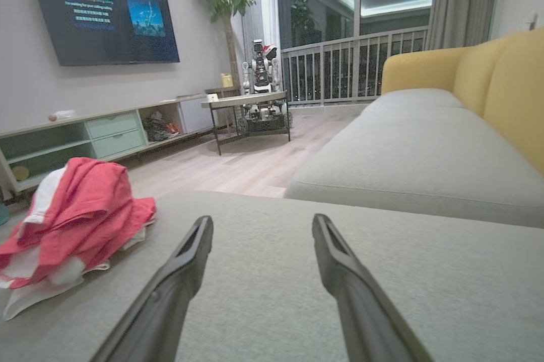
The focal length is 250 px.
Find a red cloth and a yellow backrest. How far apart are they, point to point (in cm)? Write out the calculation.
Red cloth: at (93, 215), depth ≈ 29.7 cm
Yellow backrest: at (532, 108), depth ≈ 63.6 cm
Gap in the image plane ≈ 96.4 cm
Depth gap = 63.6 − 29.7 = 33.9 cm
Straight-line distance = √(gap in the image plane² + depth gap²) = √(96.4² + 33.9²) = 102.2 cm
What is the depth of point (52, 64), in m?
1.727
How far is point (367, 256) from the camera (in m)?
0.272
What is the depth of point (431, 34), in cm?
245.0
